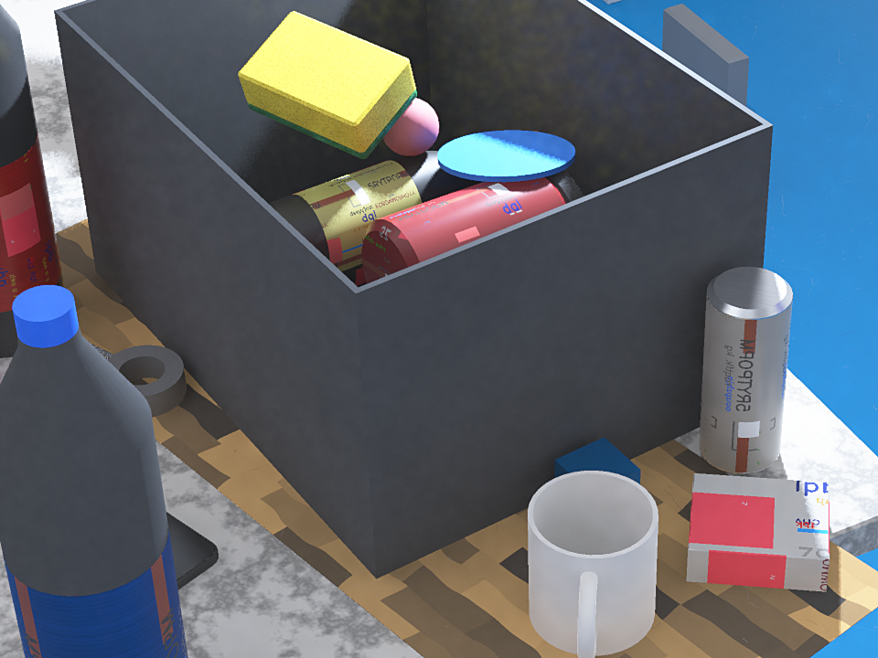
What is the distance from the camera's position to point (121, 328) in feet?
5.10

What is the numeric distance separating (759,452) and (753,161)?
0.628ft

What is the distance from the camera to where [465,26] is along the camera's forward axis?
1.61 m

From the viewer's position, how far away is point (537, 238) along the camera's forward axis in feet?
4.15

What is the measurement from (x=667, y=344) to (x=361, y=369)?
0.24 m

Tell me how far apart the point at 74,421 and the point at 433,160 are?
47.5 cm

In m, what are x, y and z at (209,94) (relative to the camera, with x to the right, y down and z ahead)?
(-0.168, -0.172, 1.582)

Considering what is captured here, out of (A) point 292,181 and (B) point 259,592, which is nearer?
(B) point 259,592

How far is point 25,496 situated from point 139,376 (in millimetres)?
430

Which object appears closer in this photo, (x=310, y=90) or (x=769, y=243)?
(x=310, y=90)

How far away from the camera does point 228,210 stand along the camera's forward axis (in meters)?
1.33

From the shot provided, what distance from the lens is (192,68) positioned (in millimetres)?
1561

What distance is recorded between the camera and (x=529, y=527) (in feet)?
4.14

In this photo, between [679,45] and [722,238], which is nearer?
[722,238]

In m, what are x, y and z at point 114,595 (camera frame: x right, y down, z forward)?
(-0.168, 0.138, 1.122)

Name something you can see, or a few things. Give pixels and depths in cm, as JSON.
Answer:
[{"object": "mug", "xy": [592, 586], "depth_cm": 122.9}]

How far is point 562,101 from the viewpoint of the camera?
153.1 cm

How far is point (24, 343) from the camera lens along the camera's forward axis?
1.06m
